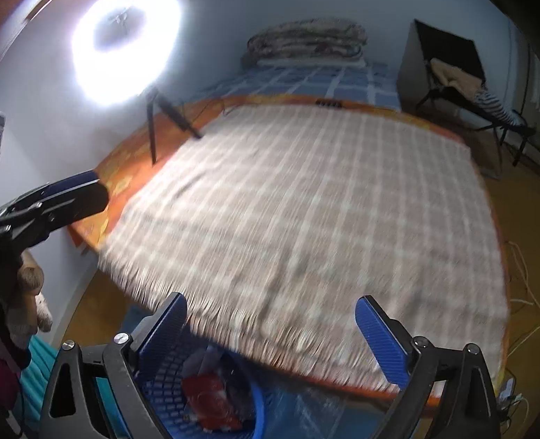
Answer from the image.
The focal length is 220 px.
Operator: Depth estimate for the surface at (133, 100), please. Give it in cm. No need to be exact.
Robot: 69 centimeters
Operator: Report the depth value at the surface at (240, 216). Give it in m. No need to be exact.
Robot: 0.29 meters
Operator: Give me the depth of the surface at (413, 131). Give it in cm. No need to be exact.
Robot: 38 centimeters
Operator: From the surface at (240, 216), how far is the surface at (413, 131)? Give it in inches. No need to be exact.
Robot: 17 inches
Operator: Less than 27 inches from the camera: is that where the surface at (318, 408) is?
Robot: yes
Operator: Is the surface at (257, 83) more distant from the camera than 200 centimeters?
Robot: no
